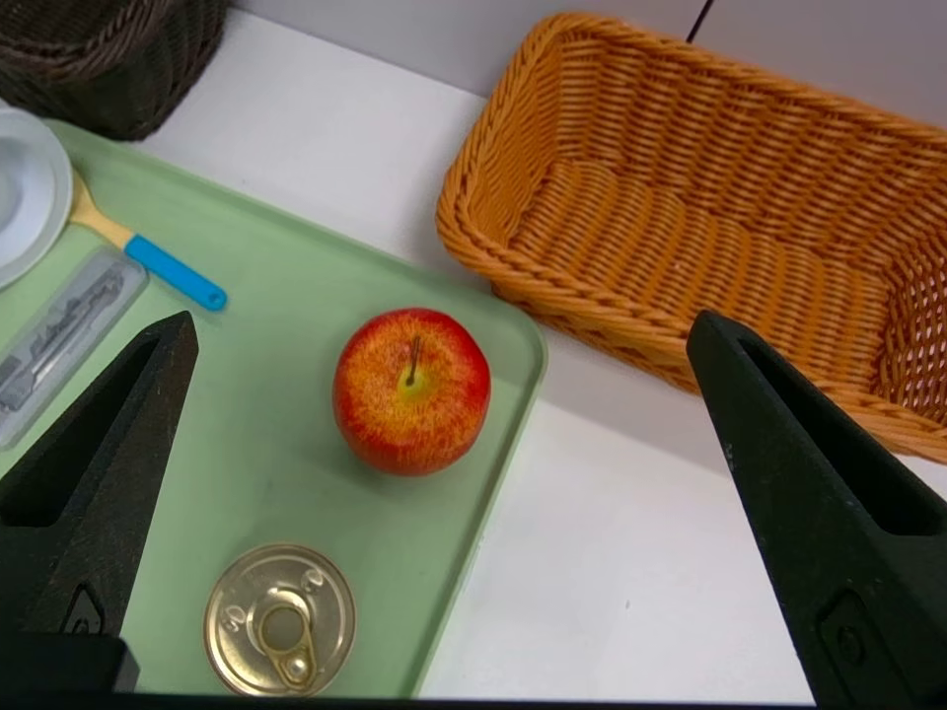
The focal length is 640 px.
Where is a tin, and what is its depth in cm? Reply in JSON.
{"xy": [281, 609], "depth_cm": 27.9}
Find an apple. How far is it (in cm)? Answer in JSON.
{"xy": [412, 368], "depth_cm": 29.4}
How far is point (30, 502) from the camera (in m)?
0.078
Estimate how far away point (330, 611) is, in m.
0.279
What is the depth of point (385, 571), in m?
0.320
